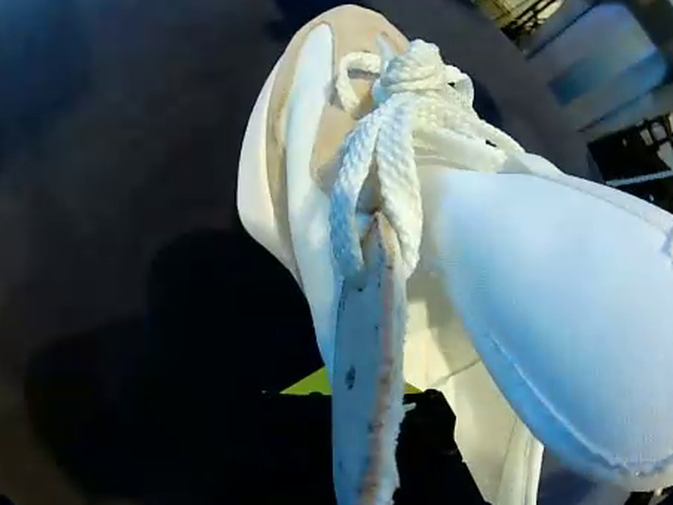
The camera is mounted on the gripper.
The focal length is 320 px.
Compute the depth of point 397,220 in camera coordinates. Report lengths in m. Format: JSON
Answer:
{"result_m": 0.077}
farther from camera: point 156,137 than point 544,477? Format: JSON
Answer:
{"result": false}
how far away is point 118,115 from the camera in this shot
Report lengths in m. Format: JSON
Answer:
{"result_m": 0.166}
How much more distant from the viewpoint is point 141,300 than point 285,86 in m? Format: JSON
Answer:
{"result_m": 0.043}
In this picture, how far from the camera is point 274,116 in m? Format: JSON
Answer:
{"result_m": 0.114}
Distance of point 544,477 relative to point 118,115 in m? Format: JSON
Answer:
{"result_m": 0.496}
Give me the direct distance from point 397,220 to point 156,137. Report lengths in m. Format: JSON
Answer:
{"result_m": 0.178}
